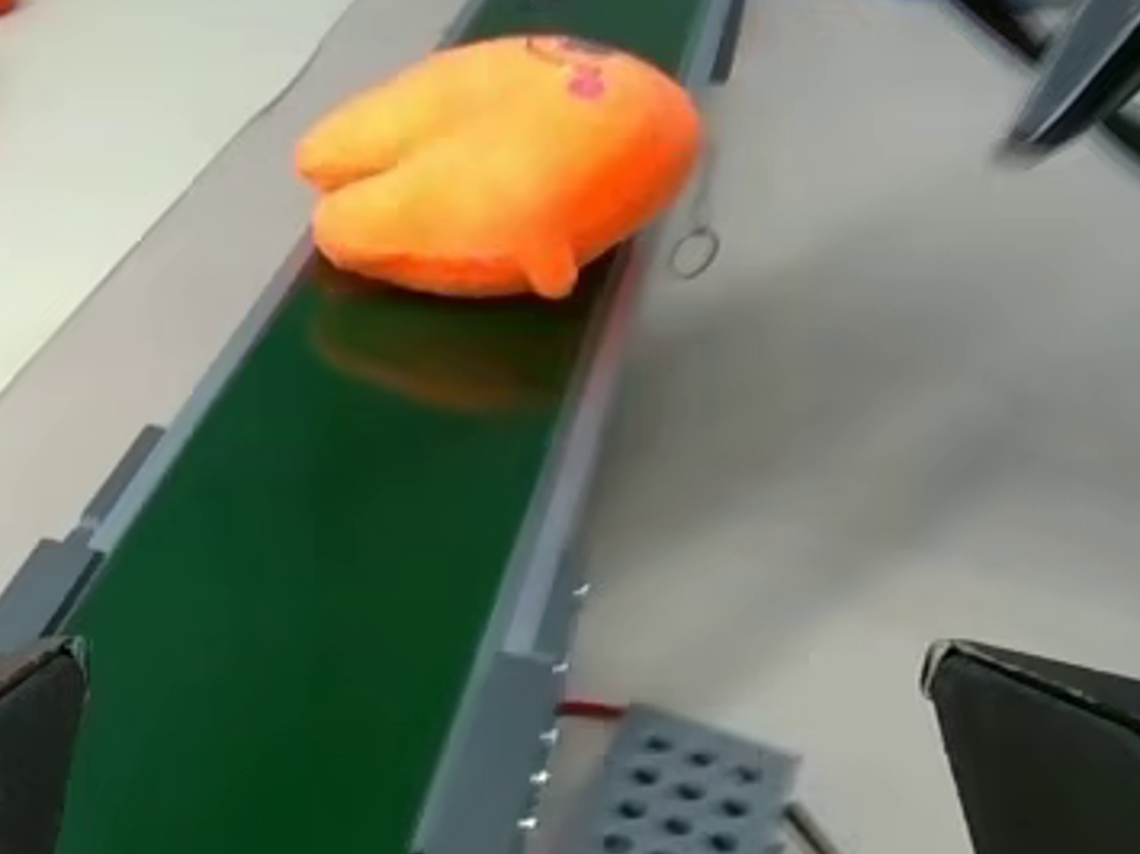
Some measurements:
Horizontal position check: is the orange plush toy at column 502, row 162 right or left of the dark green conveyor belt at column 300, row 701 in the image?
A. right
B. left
A. right
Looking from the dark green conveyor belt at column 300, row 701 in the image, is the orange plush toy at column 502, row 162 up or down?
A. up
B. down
A. up
